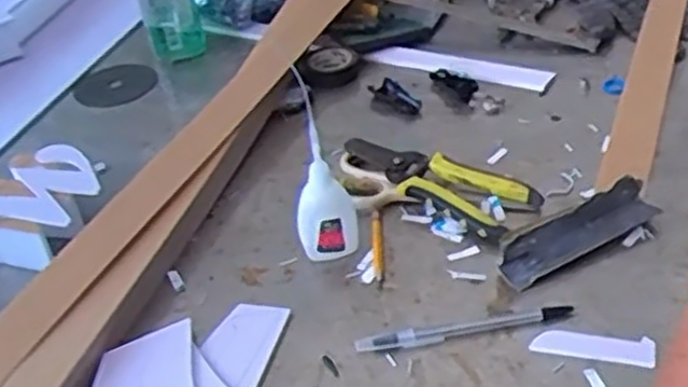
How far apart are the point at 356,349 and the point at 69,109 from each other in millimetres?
453

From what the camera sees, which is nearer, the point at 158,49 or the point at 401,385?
the point at 401,385

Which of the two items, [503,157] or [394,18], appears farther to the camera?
[394,18]

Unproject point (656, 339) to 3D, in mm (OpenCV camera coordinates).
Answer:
(204, 95, 533)

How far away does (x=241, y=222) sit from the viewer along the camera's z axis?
68.4cm

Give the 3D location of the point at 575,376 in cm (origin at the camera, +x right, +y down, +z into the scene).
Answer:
(14.7, 11.6, 51.9)

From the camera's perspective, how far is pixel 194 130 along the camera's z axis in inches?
28.65

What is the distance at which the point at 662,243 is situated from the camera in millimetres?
612

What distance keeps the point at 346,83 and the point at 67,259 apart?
1.171 ft

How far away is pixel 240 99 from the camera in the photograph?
0.779 metres

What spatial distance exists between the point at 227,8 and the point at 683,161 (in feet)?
1.729

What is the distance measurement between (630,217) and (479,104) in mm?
217

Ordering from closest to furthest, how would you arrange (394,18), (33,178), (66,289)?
(66,289), (33,178), (394,18)

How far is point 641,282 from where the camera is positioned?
580 mm

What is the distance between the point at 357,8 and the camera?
0.924 m

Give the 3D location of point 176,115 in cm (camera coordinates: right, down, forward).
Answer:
(-17.2, -7.9, 84.7)

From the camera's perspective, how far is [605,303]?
1.856ft

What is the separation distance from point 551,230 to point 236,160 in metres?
0.288

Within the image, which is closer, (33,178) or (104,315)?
(104,315)

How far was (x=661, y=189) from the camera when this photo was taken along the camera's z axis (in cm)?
66.6

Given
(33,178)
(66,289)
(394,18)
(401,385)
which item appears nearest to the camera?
(401,385)

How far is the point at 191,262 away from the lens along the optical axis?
65.5cm

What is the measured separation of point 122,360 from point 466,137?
36.7 centimetres
